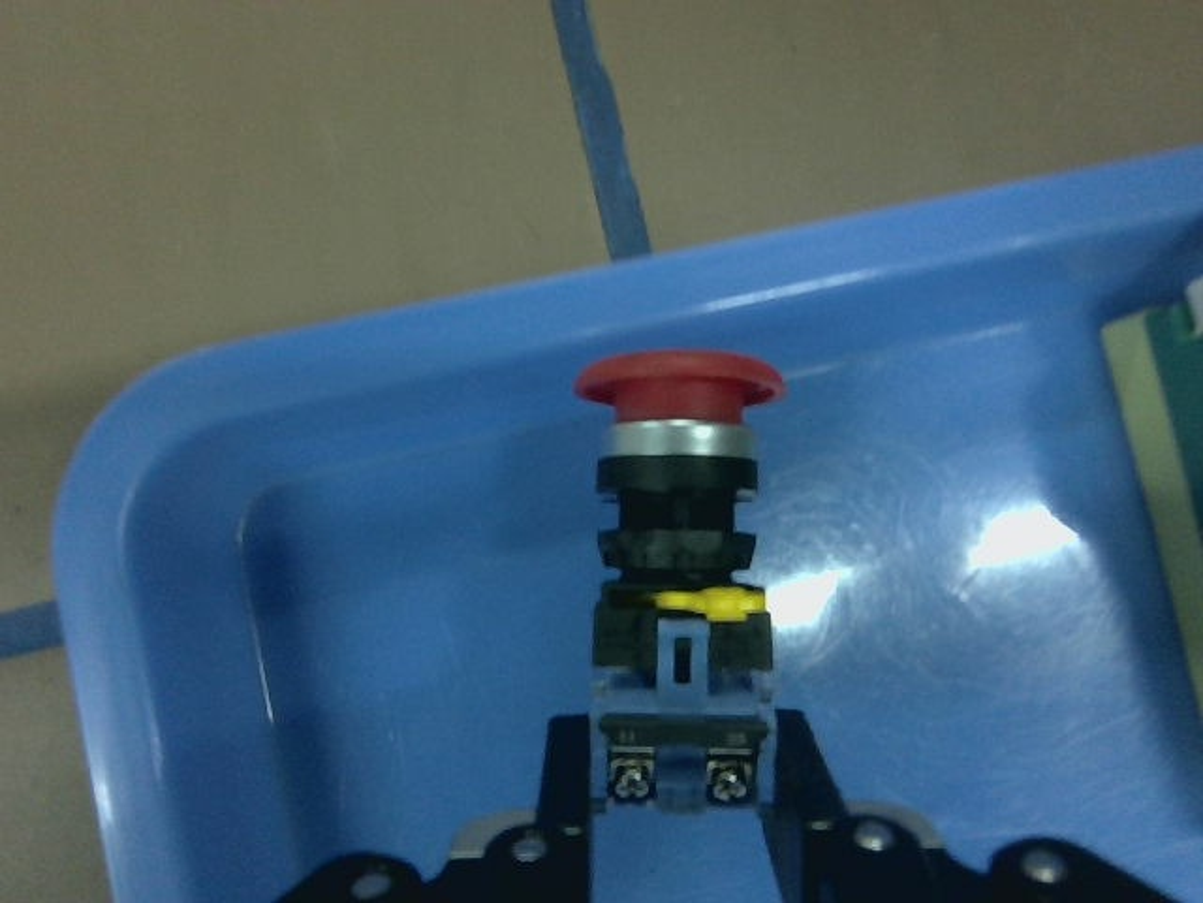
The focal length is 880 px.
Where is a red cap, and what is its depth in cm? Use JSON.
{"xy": [711, 386], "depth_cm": 15.0}
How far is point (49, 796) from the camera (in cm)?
19.5
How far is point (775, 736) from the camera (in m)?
0.139
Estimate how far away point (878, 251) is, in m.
0.174
